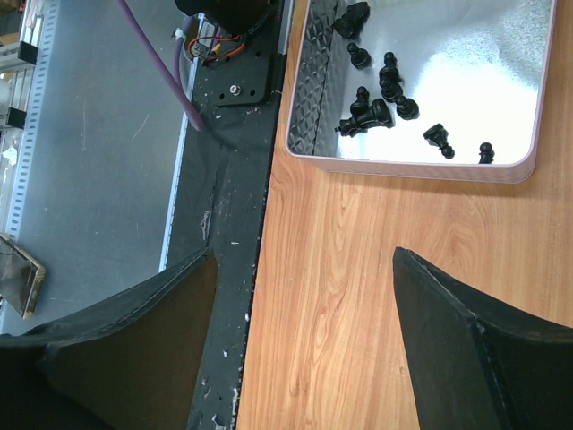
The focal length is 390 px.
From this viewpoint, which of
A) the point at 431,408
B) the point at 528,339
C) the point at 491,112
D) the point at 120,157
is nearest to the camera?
the point at 528,339

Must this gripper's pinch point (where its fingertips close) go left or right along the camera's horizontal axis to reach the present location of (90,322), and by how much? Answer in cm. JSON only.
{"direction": "left", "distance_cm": 4.1}

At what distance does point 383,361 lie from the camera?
0.954 ft

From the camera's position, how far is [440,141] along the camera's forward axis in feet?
0.906

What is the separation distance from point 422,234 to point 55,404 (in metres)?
0.265

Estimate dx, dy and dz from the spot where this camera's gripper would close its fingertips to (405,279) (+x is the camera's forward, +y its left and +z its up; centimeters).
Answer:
(-2.2, -3.9, -0.5)

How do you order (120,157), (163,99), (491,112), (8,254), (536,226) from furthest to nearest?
(8,254) → (120,157) → (163,99) → (491,112) → (536,226)

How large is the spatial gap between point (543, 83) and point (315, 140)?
0.176m

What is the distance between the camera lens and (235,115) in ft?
1.309

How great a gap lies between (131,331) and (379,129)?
0.270m

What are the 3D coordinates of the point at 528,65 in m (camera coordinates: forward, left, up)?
(0.256, -0.168, 0.103)

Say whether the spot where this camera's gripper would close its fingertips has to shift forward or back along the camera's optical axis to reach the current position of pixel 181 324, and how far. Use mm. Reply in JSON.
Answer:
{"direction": "back", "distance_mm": 39}

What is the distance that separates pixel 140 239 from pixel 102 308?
0.386 metres

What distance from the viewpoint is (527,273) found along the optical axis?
245 millimetres

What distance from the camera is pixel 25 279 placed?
0.558m

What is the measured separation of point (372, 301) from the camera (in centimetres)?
30.1

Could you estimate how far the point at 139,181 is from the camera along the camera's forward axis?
468 millimetres

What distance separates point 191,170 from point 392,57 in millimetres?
236

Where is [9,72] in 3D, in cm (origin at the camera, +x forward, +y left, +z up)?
(69.3, 48.8, 25.2)

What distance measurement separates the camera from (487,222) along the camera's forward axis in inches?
10.30

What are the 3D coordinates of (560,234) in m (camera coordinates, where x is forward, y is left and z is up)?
(0.238, -0.177, -0.012)

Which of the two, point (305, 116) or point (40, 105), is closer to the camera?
point (305, 116)

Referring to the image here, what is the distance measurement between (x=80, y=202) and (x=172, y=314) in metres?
0.497

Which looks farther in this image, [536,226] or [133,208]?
[133,208]

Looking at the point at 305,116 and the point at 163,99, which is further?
the point at 163,99

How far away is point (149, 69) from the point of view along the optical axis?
0.485 m

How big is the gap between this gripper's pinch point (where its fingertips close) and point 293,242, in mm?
197
